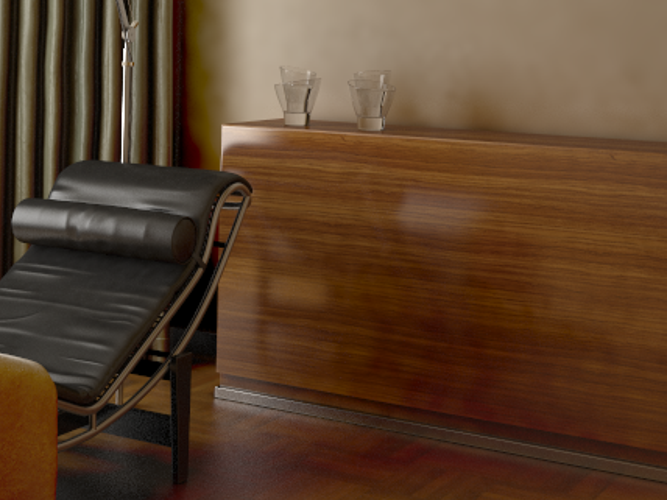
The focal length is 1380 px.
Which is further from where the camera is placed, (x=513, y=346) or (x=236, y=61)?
(x=236, y=61)

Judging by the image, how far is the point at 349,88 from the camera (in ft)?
14.3

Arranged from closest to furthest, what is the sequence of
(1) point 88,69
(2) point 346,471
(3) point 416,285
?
(2) point 346,471 → (3) point 416,285 → (1) point 88,69

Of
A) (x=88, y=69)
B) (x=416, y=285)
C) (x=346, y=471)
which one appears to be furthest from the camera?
(x=88, y=69)

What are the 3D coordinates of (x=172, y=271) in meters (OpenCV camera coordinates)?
(-0.44, 0.06, 3.77)

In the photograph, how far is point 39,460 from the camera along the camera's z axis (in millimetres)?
3192

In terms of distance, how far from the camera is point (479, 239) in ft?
13.5

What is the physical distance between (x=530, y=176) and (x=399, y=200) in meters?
0.42

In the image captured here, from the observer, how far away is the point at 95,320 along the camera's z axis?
367 cm

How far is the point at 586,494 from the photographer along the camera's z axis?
3.85m

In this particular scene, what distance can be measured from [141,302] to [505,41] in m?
1.55

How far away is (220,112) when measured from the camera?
498 cm

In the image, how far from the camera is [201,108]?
501 centimetres

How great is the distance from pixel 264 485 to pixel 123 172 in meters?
0.97

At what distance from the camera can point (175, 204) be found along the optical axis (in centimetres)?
386

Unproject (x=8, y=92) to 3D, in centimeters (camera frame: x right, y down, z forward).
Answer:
(-114, -54, 475)

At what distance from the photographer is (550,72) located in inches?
173

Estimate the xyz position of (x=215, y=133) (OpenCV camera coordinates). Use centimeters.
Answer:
(-43, -42, 500)

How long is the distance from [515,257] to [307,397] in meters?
0.86

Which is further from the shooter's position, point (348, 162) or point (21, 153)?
point (21, 153)

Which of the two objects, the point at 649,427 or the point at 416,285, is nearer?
the point at 649,427

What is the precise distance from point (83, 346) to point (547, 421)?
4.48 ft

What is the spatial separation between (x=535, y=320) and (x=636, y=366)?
0.99ft
